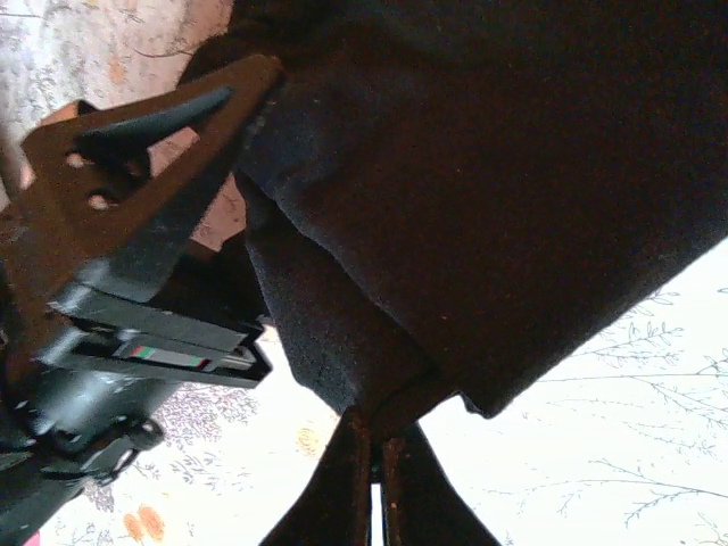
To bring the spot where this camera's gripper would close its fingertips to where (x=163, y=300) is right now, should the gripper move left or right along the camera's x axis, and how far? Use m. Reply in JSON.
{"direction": "left", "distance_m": 0.063}

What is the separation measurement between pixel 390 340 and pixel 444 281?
0.021m

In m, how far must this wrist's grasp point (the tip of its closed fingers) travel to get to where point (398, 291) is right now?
0.037

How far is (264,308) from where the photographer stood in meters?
0.197

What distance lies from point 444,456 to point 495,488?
0.027 meters

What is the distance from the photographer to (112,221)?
0.369 feet

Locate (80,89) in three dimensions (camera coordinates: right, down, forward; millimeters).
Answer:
(-196, -129, 300)

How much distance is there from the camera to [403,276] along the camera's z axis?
0.396ft

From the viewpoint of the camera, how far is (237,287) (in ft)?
0.663

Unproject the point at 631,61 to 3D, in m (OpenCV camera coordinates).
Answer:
(0.075, -0.061, 0.123)

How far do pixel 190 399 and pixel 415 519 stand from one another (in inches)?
11.85

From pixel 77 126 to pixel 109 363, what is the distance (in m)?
0.073

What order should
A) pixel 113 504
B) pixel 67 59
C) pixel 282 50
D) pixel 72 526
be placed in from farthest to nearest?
1. pixel 72 526
2. pixel 113 504
3. pixel 67 59
4. pixel 282 50

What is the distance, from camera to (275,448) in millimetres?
280

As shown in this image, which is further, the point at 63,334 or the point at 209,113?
the point at 209,113

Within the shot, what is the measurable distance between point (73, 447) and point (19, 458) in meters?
0.015

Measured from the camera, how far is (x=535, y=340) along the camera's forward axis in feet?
0.350

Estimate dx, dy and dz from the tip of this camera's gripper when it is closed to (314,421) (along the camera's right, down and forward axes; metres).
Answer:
(-0.032, 0.051, 0.160)

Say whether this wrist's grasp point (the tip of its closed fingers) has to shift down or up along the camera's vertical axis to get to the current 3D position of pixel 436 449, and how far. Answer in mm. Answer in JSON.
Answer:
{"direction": "down", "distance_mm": 53}

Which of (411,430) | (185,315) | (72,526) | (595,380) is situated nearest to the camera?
(411,430)

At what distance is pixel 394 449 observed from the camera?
70 mm

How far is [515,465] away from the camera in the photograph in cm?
19.6

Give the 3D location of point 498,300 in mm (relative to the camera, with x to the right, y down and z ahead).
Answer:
(33, 6, 111)

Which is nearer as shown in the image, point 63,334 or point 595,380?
point 63,334

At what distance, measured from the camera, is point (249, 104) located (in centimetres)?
12.7

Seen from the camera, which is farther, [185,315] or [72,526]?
[72,526]
